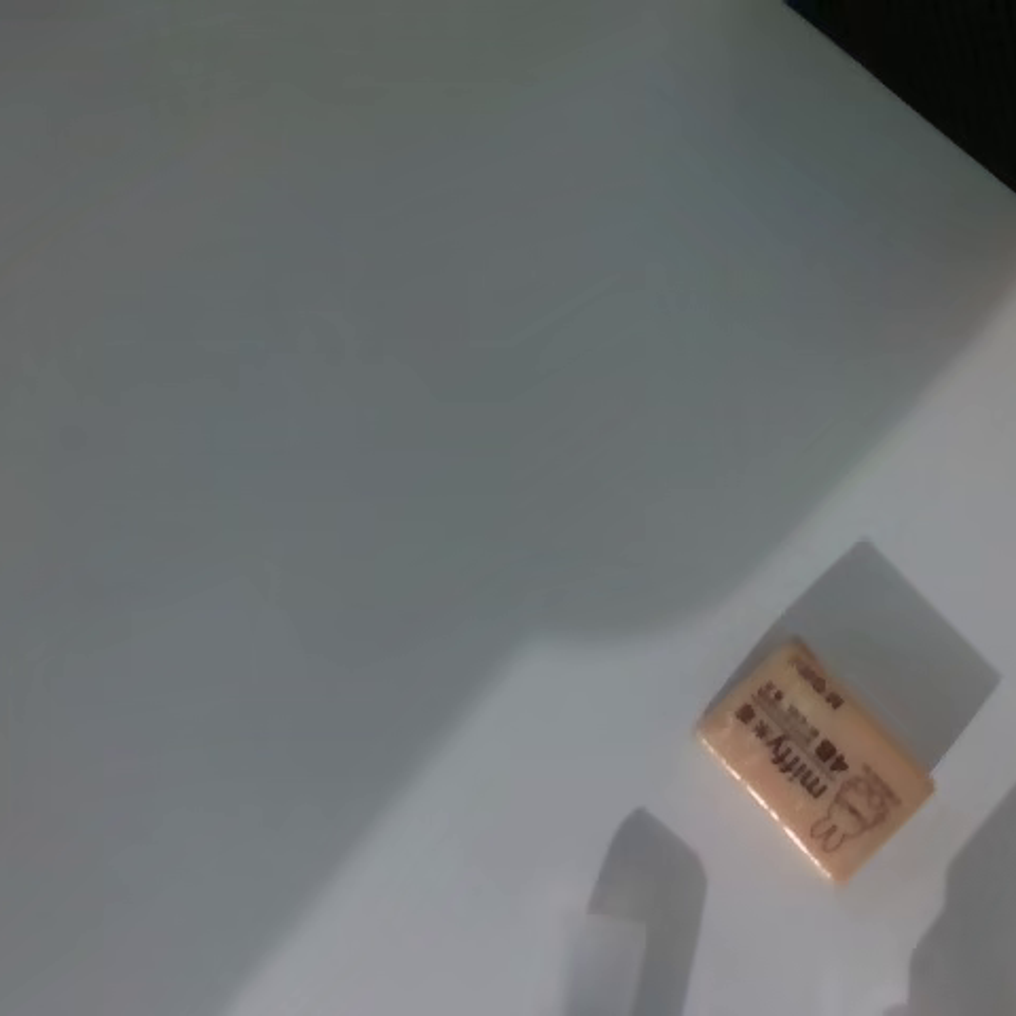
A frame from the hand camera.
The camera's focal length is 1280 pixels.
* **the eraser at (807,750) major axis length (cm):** 3
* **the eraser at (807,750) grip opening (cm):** 2
